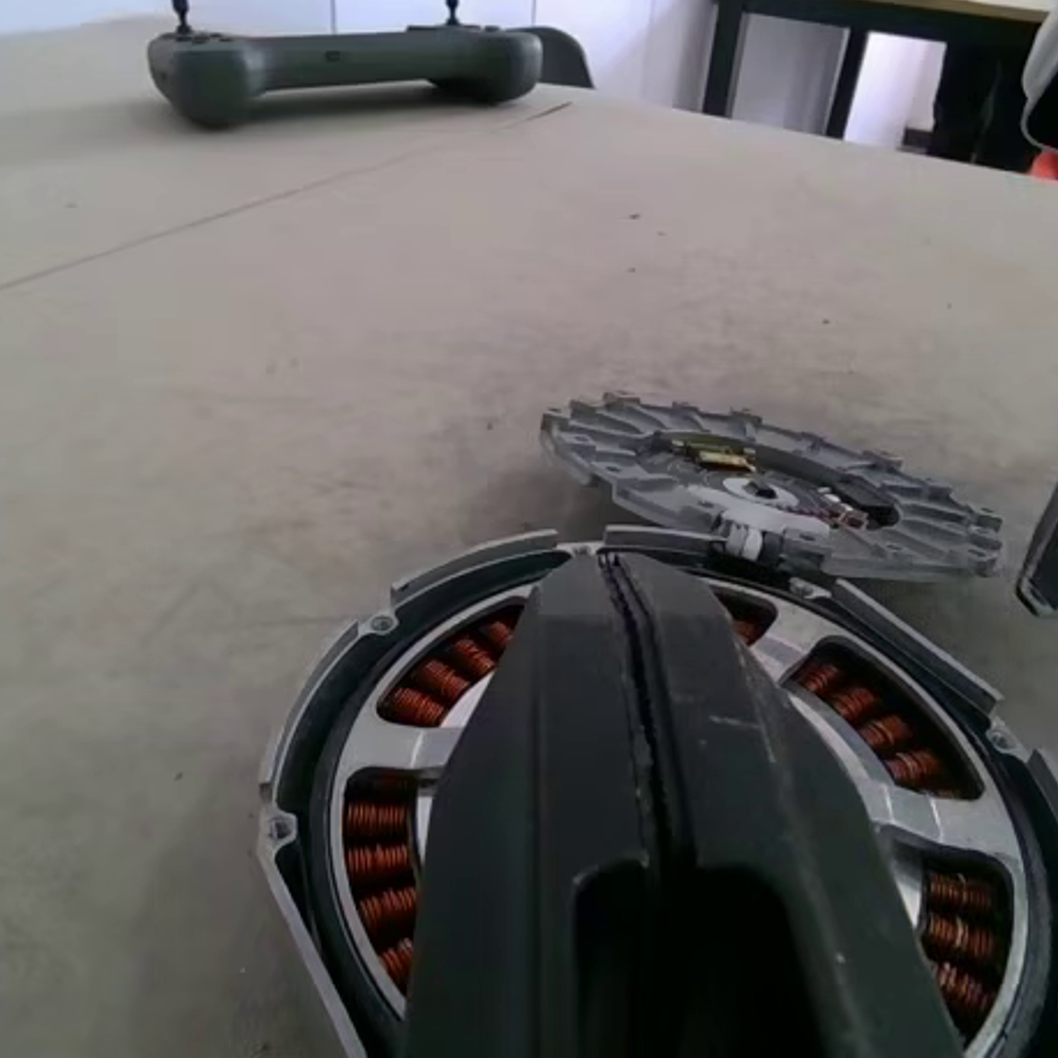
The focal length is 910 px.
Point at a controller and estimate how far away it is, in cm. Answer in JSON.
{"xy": [209, 75], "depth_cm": 40.2}
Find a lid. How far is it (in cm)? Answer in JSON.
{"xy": [814, 479], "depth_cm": 19.4}
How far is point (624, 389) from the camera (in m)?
0.239
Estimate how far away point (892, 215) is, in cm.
39.2
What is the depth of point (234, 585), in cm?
16.5
